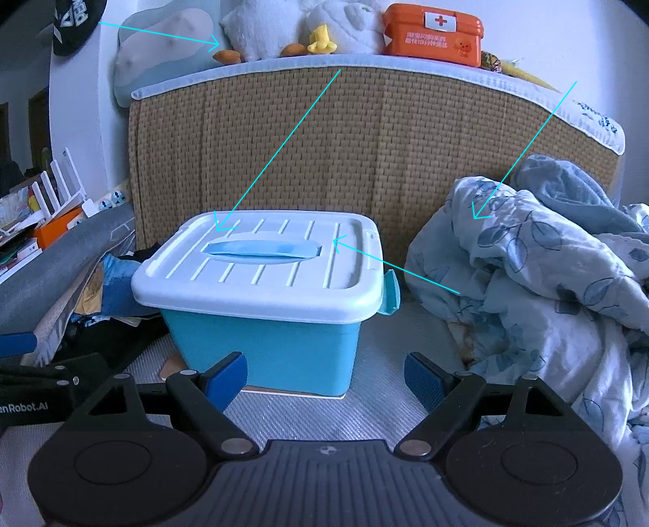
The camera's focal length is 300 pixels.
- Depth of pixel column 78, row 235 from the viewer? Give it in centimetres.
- 42.1 centimeters.
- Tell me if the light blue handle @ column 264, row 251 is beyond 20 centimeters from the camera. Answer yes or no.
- Yes.
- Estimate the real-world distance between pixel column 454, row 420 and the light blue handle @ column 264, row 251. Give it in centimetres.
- 27.7 centimeters.
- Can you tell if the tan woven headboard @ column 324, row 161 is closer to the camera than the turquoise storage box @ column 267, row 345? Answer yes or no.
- No.
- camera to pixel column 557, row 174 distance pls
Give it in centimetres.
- 29.8 centimeters.
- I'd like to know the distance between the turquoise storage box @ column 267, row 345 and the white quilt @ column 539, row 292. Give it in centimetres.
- 28.3 centimeters.
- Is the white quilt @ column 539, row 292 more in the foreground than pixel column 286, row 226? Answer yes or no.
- Yes.
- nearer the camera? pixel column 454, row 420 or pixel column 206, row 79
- Pixel column 454, row 420.
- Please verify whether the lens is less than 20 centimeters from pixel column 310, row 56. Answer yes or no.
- No.
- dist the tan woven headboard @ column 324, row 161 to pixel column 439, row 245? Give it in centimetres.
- 24.8 centimeters.
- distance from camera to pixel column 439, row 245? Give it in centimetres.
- 42.1 centimeters.
